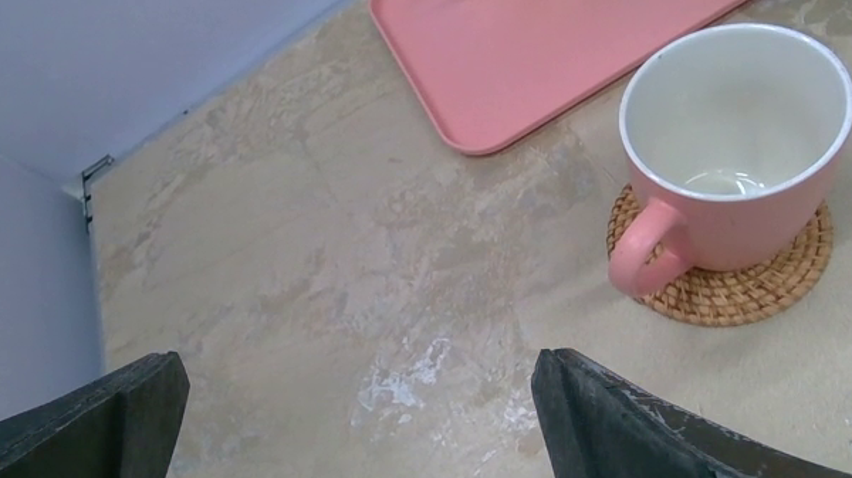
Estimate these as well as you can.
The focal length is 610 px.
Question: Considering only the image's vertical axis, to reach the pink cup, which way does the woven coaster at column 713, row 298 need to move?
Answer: Up

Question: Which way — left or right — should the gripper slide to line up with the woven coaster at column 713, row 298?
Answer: Right

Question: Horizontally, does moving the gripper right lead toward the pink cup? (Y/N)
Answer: Y

